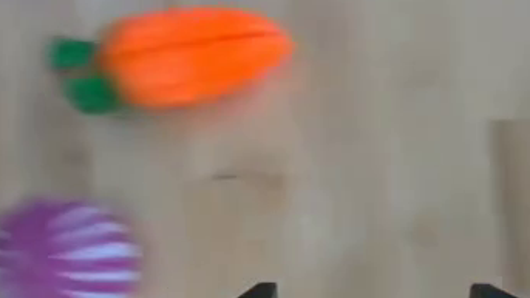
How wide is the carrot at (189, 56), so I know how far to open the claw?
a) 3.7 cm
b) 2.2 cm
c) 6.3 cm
a
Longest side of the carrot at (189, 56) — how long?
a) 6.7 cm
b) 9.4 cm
b
